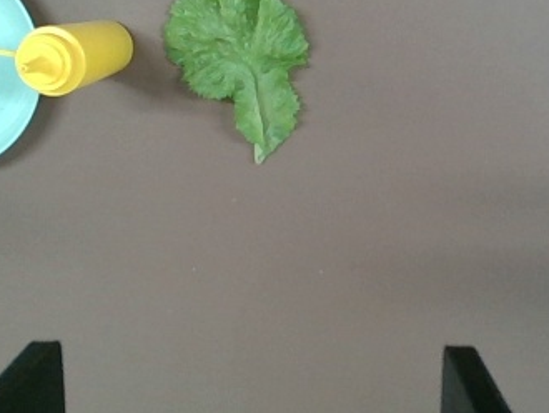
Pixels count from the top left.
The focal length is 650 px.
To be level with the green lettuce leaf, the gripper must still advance four hundred nine millimetres.
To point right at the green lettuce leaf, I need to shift forty-two millimetres left and eighty-seven millimetres up.
